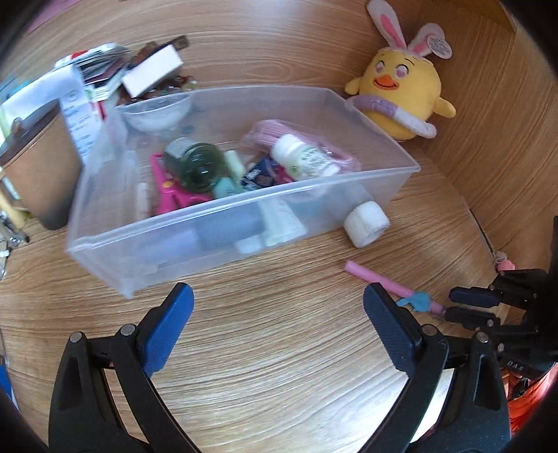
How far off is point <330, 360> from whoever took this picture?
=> Approx. 127 millimeters
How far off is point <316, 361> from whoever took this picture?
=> Approx. 126 millimeters
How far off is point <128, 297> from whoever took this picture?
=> Approx. 124 millimeters
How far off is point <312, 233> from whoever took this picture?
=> Approx. 178 millimeters
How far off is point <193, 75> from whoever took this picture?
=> Approx. 248 millimeters
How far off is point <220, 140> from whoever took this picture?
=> Approx. 239 millimeters
